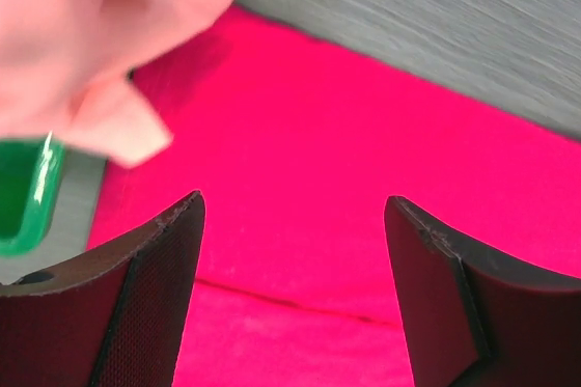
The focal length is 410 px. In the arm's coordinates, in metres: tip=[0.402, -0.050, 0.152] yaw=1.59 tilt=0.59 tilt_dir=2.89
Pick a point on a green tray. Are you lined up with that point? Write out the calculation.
Green tray: pixel (17, 172)
Going straight down, the gripper lands at: (264, 119)
Error right in the image ≈ -0.158 m
Error up in the image ≈ -0.028 m
Image right, in the arm's axes = (cos(yaw), sin(yaw)) = (cos(1.59), sin(1.59)) = (-0.019, 1.000)
Image up, in the arm's axes = (-sin(yaw), cos(yaw)) = (-1.000, -0.019)
Move = error right · image right + error up · image up = -0.158 · (-0.019, 1.000) + (-0.028) · (-1.000, -0.019) = (0.031, -0.157) m
Goal = tip + move = (0.402, -0.050) + (0.031, -0.157) = (0.433, -0.207) m
Distance to move = √(0.031² + (-0.157)²) = 0.160 m
Lined up (within 0.02 m)? 0.160 ≥ 0.02, so no
